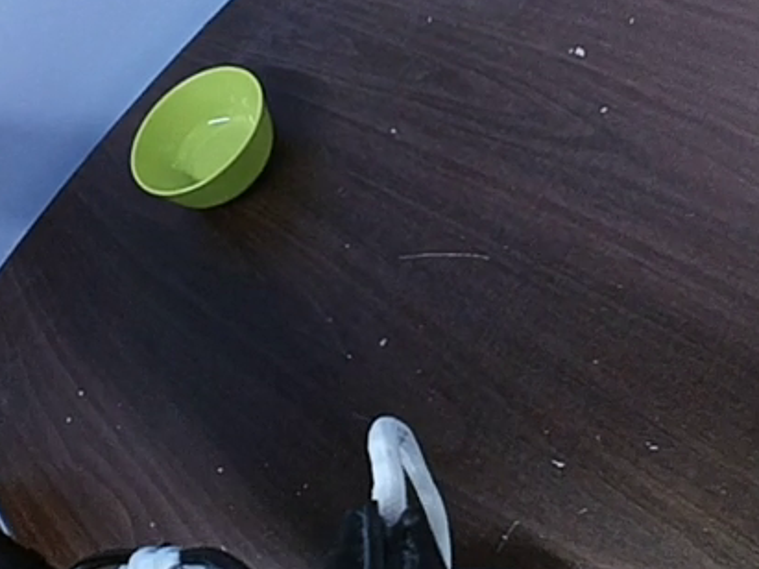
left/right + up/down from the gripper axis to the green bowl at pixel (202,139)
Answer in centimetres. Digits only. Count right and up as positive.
[-14.1, -6.3]
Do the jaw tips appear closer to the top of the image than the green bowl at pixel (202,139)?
no
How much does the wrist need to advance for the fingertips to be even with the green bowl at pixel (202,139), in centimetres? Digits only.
39.5
